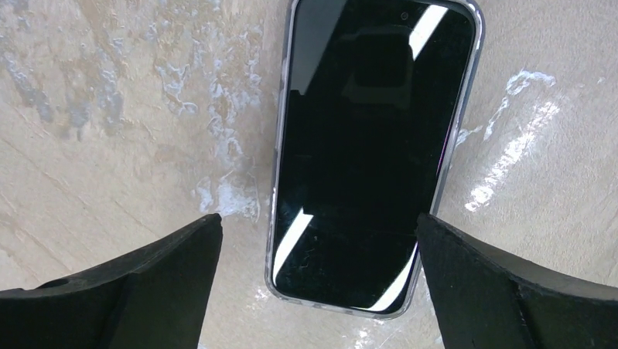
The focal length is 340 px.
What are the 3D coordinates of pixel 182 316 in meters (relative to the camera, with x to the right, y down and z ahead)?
(-0.040, 0.046, 0.108)

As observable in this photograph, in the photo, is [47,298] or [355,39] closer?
[47,298]

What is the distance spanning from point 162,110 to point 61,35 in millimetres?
58

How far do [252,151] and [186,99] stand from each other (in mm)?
40

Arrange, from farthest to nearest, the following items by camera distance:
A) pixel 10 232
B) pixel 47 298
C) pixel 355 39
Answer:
pixel 10 232, pixel 355 39, pixel 47 298

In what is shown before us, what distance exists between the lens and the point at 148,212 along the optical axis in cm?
18.6

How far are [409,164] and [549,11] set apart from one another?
80 mm

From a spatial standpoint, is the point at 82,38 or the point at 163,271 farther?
the point at 82,38

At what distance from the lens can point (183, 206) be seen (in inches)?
7.12

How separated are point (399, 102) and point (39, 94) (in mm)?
178

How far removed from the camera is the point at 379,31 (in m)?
0.13

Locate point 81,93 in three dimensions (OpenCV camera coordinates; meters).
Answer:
(-0.113, -0.040, 0.170)

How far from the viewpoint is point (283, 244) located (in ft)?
0.55

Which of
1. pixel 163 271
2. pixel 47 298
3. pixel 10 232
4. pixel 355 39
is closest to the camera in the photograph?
pixel 47 298

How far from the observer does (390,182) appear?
0.15 metres

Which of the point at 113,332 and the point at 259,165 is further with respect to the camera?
the point at 259,165

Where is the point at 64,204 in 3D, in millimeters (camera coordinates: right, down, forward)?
(-138, 17, 193)

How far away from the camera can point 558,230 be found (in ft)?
0.50

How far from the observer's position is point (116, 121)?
0.17m

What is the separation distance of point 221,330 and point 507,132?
0.19 metres

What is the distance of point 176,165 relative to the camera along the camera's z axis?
174mm

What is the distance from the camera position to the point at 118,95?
16.8 cm
